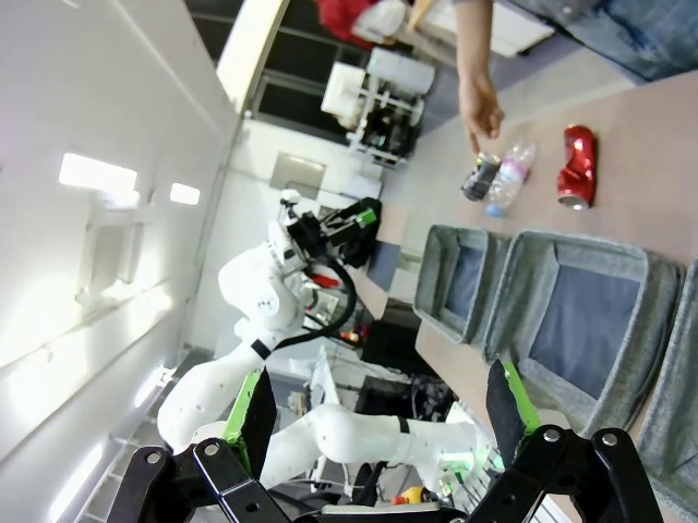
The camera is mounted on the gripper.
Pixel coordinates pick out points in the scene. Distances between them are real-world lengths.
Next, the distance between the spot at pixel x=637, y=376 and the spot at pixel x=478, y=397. approximately 0.40m
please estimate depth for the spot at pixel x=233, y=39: approximately 3.90m
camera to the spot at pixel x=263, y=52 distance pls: approximately 4.10m
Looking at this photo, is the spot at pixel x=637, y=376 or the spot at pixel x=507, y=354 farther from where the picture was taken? the spot at pixel x=507, y=354
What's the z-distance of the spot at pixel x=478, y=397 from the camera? approximately 0.71m
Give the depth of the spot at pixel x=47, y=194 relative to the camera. approximately 1.70m
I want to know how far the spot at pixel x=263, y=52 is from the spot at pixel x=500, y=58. approximately 2.66m
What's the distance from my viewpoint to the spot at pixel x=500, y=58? approximately 2.91m
